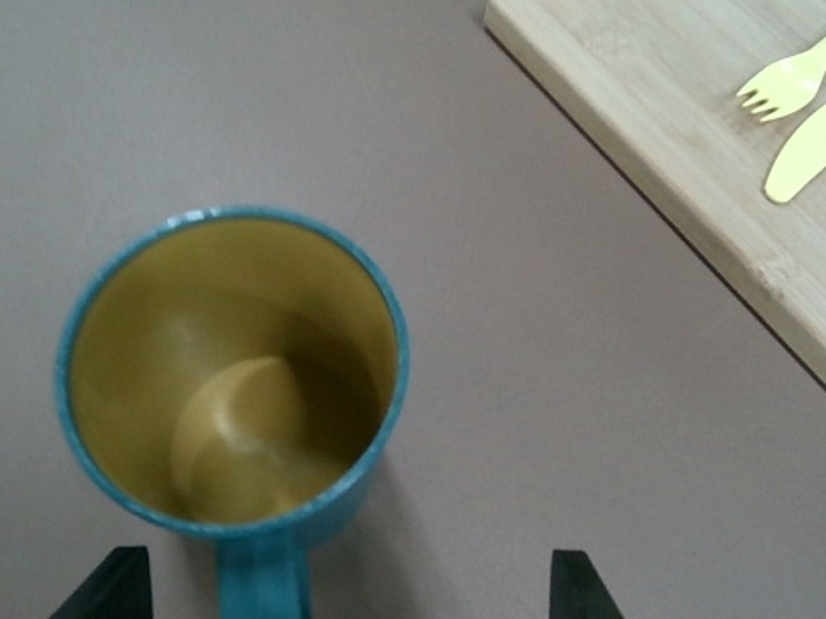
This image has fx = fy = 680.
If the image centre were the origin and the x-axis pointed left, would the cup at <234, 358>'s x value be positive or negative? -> positive
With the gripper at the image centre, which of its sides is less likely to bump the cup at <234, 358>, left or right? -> right
